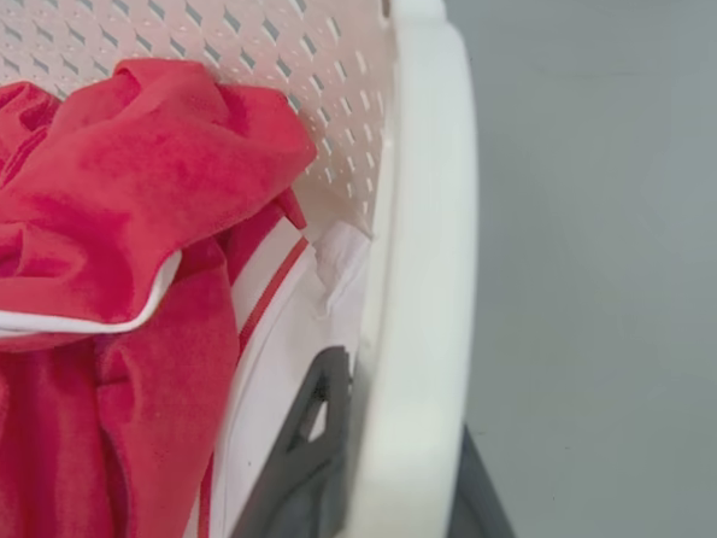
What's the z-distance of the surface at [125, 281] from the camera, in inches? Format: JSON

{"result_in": 4.8}

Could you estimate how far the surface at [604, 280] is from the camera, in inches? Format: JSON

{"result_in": 8.4}

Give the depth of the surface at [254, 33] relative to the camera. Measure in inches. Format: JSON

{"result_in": 6.3}

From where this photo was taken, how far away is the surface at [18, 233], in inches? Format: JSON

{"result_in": 4.7}

